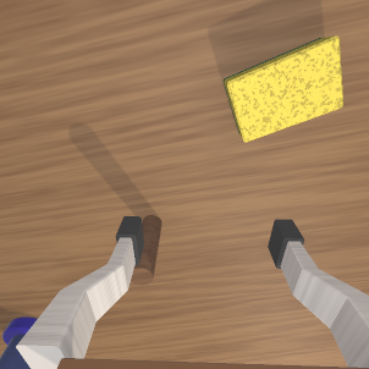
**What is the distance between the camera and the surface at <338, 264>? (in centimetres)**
In this image, the depth of the surface at <338, 264> is roughly 32.6 cm.

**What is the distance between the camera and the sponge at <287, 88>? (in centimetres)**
In this image, the depth of the sponge at <287, 88> is roughly 18.1 cm.

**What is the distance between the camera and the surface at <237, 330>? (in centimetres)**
In this image, the depth of the surface at <237, 330> is roughly 42.0 cm.

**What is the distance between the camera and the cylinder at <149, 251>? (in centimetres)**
In this image, the depth of the cylinder at <149, 251> is roughly 23.6 cm.

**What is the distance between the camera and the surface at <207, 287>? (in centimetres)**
In this image, the depth of the surface at <207, 287> is roughly 35.8 cm.

